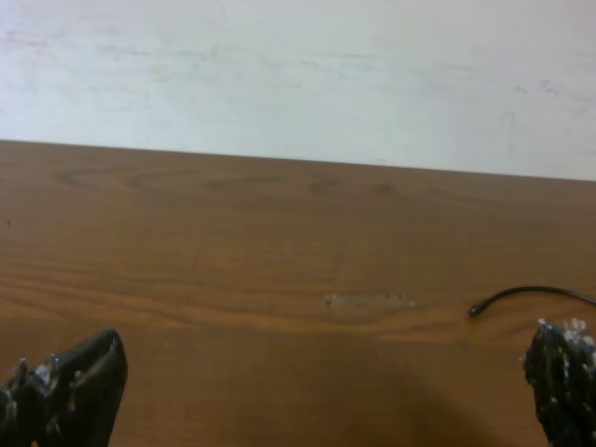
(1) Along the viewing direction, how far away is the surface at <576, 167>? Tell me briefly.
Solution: 60.1 centimeters.
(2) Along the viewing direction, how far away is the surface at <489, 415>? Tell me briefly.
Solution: 26.7 centimeters.
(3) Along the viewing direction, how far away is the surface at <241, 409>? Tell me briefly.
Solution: 26.7 centimeters.
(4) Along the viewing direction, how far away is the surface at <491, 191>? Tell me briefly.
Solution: 55.9 centimeters.
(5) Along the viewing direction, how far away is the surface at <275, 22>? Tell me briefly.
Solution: 52.6 centimeters.
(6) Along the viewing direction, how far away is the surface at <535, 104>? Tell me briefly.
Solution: 55.8 centimeters.
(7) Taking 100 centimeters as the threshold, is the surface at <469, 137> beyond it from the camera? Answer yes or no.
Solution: no
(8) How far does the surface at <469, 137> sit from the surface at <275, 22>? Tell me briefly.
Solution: It comes to 32.2 centimeters.
